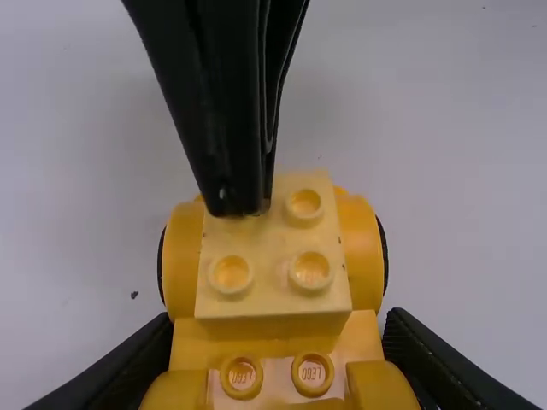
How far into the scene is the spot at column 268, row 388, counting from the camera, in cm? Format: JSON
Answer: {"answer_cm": 7.2}
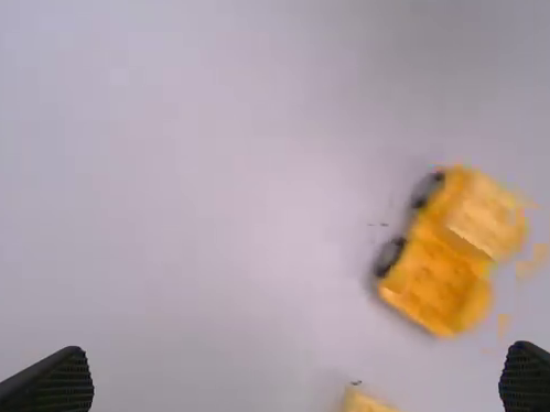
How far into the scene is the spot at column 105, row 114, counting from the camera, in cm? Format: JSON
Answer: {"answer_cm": 25.9}
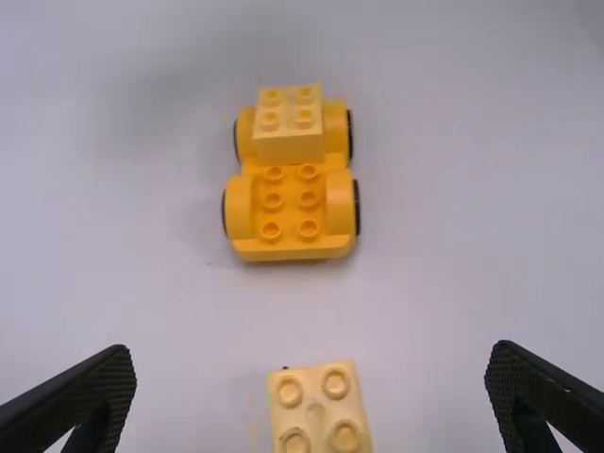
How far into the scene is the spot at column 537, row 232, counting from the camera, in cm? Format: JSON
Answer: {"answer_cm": 17.2}
